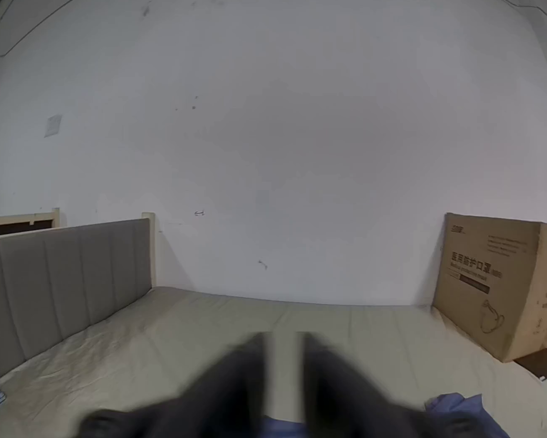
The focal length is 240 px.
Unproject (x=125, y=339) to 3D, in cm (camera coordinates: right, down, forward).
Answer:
(-49.3, 38.5, 61.7)

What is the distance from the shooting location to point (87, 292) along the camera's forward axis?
66.1cm

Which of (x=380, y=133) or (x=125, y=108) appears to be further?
(x=125, y=108)

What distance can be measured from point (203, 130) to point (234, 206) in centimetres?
41.9

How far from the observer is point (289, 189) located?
3.597ft

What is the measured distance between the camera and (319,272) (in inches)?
43.47

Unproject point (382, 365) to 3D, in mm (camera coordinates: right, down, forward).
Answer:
(326, 441, 577)

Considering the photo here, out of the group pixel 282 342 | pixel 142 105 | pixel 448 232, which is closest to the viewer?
pixel 282 342

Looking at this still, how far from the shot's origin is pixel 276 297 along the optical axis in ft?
3.701

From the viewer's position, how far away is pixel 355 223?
1079mm

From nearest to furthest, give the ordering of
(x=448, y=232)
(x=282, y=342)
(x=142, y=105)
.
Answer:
(x=282, y=342)
(x=448, y=232)
(x=142, y=105)

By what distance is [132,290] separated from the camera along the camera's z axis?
36.97 inches

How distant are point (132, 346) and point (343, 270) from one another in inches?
37.06

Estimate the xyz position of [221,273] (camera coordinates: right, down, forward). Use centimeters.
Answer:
(-26.1, 27.1, 114.6)

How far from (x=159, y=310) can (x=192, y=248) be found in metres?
0.371

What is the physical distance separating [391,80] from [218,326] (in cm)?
141.7

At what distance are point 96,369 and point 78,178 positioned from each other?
127.2 cm

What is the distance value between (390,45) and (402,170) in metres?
0.748

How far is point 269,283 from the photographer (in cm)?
112.8

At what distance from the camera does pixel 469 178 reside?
3.295 feet

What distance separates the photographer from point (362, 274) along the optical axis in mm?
1087

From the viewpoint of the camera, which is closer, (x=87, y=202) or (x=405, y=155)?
(x=405, y=155)

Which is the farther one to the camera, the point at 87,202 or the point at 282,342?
the point at 87,202
